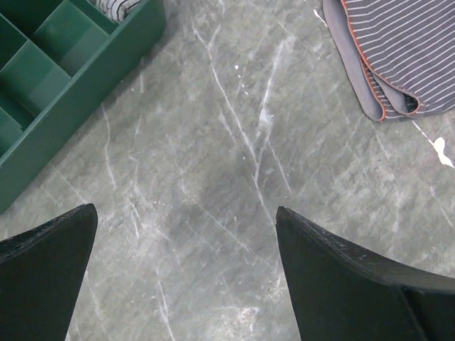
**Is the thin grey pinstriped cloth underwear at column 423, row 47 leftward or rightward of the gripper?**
right

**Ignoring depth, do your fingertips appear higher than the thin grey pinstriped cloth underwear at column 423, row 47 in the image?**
no

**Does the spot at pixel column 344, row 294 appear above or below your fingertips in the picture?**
below

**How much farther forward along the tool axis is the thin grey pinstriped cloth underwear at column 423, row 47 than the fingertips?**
22.7 cm

